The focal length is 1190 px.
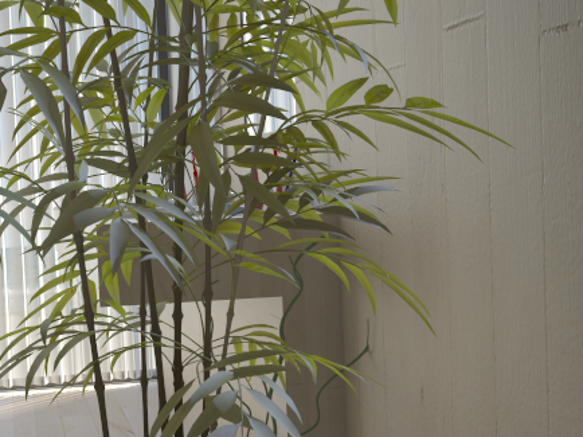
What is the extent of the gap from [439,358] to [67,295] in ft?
2.35

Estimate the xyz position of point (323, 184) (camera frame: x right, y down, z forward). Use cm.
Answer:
(4, -4, 139)

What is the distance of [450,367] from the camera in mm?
1994

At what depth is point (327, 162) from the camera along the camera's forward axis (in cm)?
269

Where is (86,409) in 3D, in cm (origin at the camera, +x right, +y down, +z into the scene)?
(-79, 73, 451)

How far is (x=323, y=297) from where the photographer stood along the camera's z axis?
2614 mm

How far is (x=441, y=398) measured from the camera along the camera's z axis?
204 cm

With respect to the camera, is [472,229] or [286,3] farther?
[472,229]

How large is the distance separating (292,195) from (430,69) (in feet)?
2.08

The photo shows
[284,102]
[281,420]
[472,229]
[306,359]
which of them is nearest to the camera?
[281,420]

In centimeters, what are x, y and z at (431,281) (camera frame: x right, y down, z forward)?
(24, 11, 207)

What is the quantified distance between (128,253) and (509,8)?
2.16 ft

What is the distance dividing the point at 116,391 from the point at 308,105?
239 cm

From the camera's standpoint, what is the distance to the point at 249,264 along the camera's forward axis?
1267 millimetres

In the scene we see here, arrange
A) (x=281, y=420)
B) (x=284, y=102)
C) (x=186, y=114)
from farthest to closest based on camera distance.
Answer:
(x=284, y=102)
(x=186, y=114)
(x=281, y=420)

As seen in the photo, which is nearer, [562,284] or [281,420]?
[281,420]

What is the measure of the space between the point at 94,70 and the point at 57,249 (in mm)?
778

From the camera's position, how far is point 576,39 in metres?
1.52

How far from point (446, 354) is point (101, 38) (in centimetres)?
91

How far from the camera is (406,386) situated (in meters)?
2.22

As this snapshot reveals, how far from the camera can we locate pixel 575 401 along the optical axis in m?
1.56

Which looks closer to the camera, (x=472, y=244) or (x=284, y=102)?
(x=472, y=244)

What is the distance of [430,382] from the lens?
2091 mm
